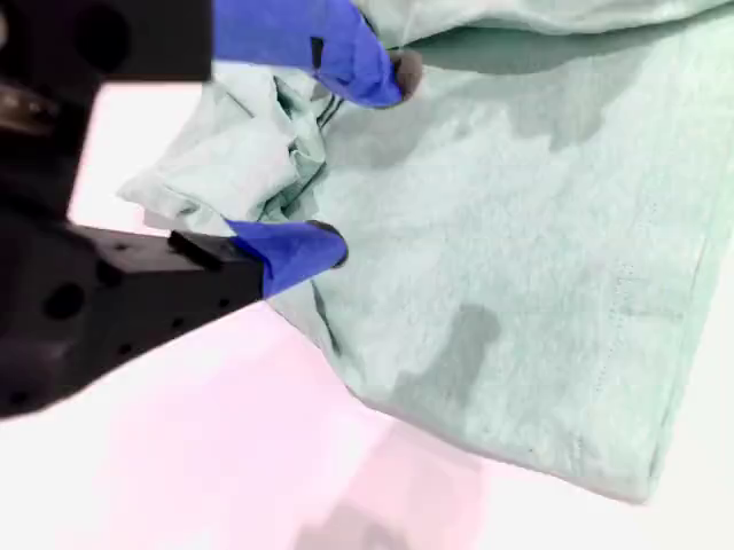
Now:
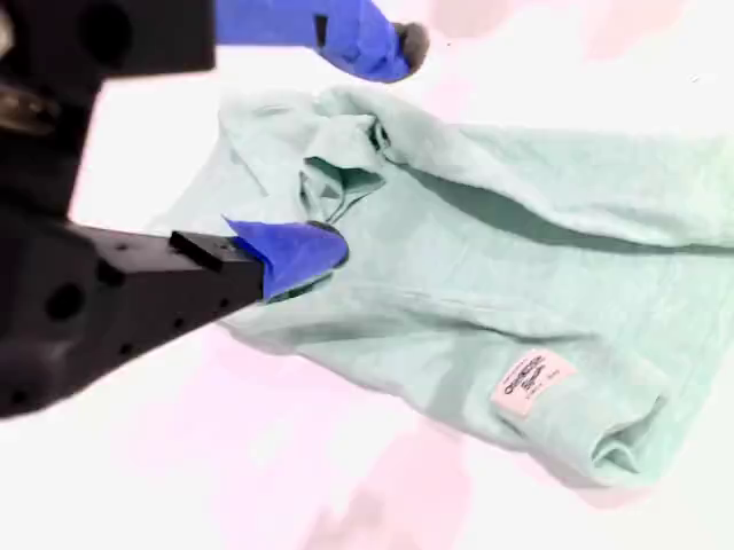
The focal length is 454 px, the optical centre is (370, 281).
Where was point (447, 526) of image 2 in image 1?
[465, 480]
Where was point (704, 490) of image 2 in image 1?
out of view
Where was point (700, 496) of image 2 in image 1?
out of view
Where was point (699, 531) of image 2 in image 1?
out of view
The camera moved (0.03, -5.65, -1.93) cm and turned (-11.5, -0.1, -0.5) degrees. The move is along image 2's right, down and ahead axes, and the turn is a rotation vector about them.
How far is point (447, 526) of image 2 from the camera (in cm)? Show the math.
In image 1: (465, 480)
Lens distortion: small
Corrected for the turn = (465, 480) rotated by (11.5, 0.1, 0.5) degrees = (459, 380)
Shift in y = 380 - 526 = -146 px
Pixels from centre = 380 - 281 = 99 px
Depth = (focal length * move down - pixels from centre * move ahead) / shift = (454 * (-5.65) - 99 * (-1.93)) / (-146) = (-2565.1 - (-191.07)) / (-146) = -2374.03 / (-146) = 16.3 cm
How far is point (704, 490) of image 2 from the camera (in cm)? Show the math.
In image 1: out of view, so can't triangulate
Estimated depth: about 12.3 cm
